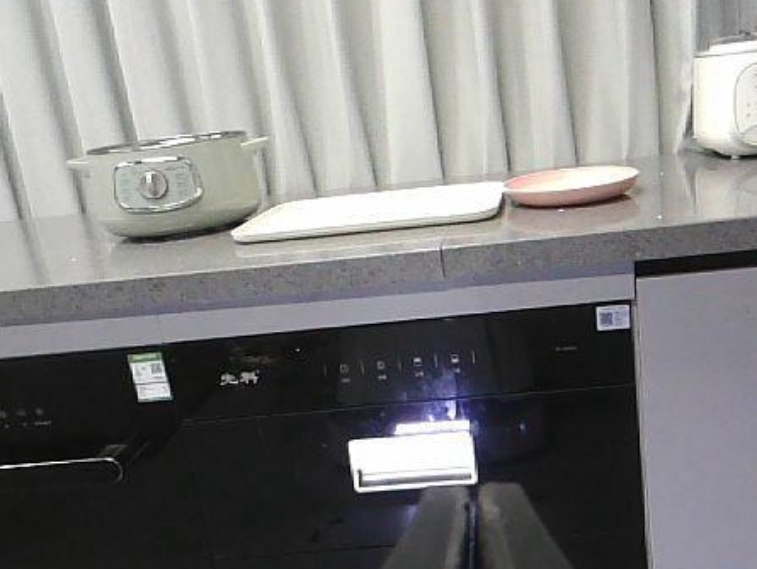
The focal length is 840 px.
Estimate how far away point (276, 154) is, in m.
1.628
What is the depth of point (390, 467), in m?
1.114
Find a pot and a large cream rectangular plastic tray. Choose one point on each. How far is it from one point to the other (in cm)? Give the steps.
Pot: at (193, 183), depth ≈ 122.9 cm
Large cream rectangular plastic tray: at (273, 225), depth ≈ 122.4 cm
Gap in the image plane ≈ 13.2 cm
Depth gap = 122.9 − 122.4 = 0.5 cm
Distance = √(gap in the image plane² + depth gap²) = √(13.2² + 0.5²) = 13.2 cm
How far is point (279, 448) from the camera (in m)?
1.113
